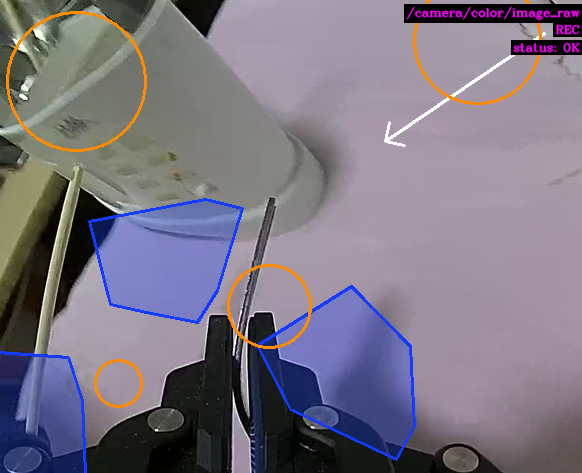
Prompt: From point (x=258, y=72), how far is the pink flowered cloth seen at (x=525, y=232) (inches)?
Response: It's about 8.3 inches.

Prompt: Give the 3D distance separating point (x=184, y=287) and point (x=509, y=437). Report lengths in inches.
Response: Looks like 7.3 inches.

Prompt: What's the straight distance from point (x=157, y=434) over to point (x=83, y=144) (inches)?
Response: About 5.8 inches, straight-line.

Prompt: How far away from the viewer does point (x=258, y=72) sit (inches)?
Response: Around 11.9 inches.

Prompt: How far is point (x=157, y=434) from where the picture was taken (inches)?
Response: About 2.9 inches.

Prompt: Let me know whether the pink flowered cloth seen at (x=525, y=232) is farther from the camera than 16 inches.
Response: No.

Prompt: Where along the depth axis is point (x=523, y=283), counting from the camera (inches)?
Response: It's roughly 6.4 inches from the lens.

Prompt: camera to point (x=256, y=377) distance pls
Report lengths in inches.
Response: Point (x=256, y=377) sits about 3.8 inches away.

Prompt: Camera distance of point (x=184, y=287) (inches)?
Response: It's 10.0 inches away.

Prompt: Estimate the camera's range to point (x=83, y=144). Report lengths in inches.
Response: 7.1 inches.

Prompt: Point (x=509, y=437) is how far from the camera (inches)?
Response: Around 5.5 inches.

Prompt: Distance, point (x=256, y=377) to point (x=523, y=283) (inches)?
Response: Around 4.7 inches, point to point.

